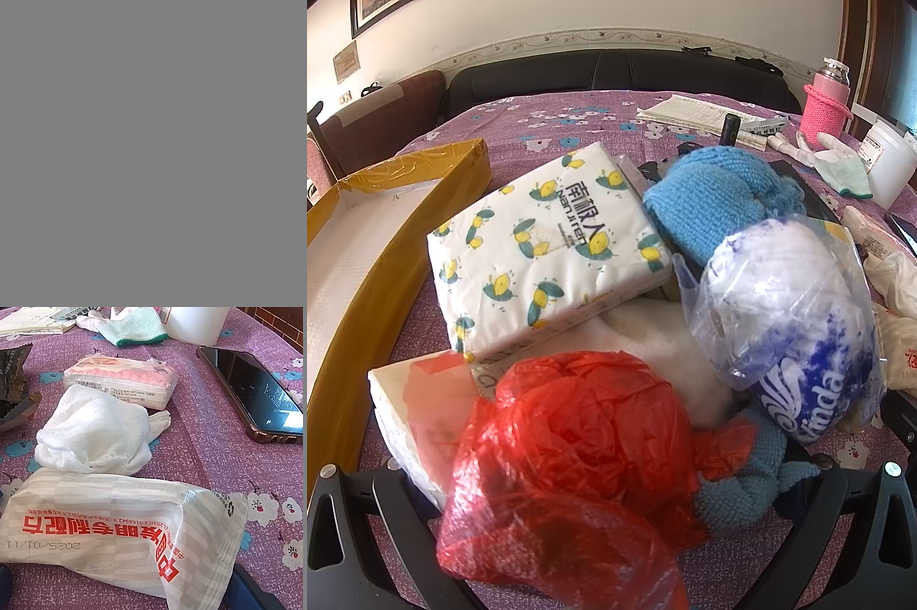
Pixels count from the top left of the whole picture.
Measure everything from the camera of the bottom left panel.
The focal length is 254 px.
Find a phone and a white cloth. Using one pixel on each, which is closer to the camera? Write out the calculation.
Phone: pixel (261, 393), depth ≈ 19.8 cm
White cloth: pixel (96, 434), depth ≈ 11.3 cm
Compare the depths: 11.3 < 19.8
Closer to the camera: white cloth
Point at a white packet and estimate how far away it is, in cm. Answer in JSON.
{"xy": [120, 533], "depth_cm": 10.7}
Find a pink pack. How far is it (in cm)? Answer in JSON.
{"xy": [120, 381], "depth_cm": 16.7}
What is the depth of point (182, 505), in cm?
8.6
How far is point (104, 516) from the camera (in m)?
0.102
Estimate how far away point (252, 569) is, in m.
0.111
